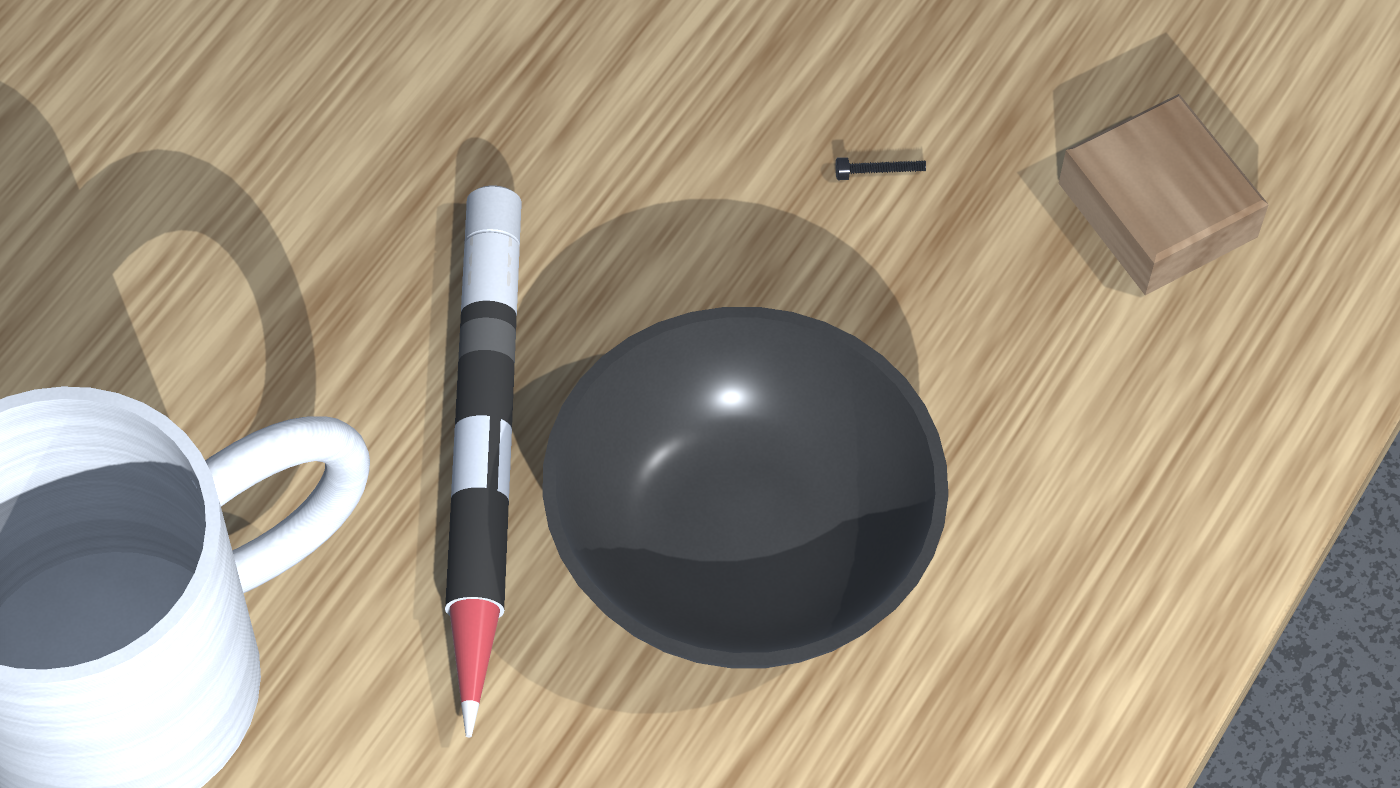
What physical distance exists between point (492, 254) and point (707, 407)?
66 mm

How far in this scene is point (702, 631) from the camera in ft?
2.239

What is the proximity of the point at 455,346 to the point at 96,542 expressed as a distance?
10.0 centimetres

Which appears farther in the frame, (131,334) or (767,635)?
(131,334)

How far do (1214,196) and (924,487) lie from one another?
0.371 feet

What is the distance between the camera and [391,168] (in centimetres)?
75.3

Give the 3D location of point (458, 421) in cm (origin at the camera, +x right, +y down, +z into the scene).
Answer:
(-5.7, 0.7, 70.5)

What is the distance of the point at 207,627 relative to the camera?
24.48 inches

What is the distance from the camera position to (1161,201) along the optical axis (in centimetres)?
73.1

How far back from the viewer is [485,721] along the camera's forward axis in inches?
26.71

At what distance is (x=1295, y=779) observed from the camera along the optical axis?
134.8 cm

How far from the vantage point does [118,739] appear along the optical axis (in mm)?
628

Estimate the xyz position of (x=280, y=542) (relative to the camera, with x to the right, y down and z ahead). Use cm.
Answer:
(-9.5, 3.4, 67.4)

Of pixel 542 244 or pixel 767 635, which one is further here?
pixel 542 244

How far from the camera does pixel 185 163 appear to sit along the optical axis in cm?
75.2
